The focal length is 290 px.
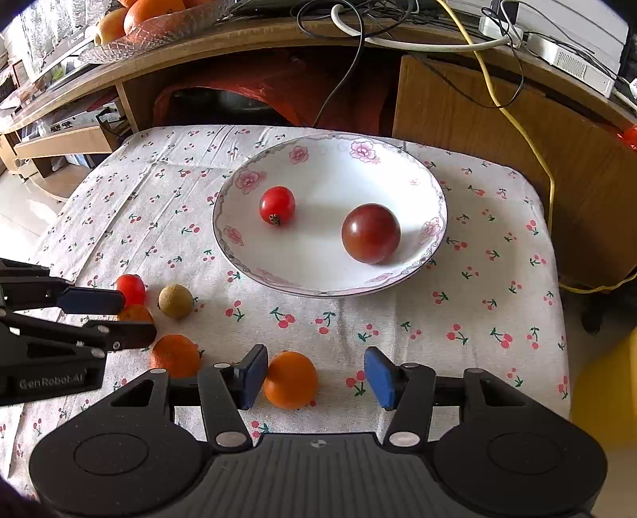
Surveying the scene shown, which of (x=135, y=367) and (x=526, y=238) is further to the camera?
(x=526, y=238)

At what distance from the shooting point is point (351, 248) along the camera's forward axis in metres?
0.201

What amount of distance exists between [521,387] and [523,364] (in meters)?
0.017

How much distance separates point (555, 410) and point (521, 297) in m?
0.094

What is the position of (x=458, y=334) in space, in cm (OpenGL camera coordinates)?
(9.6, -3.6, -18.5)

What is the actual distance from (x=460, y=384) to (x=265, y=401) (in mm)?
126

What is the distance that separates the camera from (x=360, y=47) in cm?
19.7

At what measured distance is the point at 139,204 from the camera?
0.917 ft

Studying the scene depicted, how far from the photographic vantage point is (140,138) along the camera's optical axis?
357 mm

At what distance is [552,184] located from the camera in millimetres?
240

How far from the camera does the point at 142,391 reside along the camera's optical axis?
2.82 inches

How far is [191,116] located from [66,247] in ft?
0.939

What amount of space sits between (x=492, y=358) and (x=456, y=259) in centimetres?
8.4

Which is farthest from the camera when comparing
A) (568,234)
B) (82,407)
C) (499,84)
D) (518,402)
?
(568,234)

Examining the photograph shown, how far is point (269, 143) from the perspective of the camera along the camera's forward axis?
30.7 cm

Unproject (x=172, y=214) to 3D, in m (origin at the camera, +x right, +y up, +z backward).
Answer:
(-0.147, 0.067, -0.268)

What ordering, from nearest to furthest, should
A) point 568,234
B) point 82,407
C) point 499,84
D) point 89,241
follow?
point 82,407, point 499,84, point 89,241, point 568,234

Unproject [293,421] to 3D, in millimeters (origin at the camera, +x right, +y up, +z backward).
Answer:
(-15, -85, -165)

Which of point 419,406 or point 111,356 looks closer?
point 419,406

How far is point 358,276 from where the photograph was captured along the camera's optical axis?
0.672 feet

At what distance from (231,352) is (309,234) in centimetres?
10.9

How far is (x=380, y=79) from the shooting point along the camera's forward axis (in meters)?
0.396

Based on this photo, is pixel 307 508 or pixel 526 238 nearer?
pixel 307 508
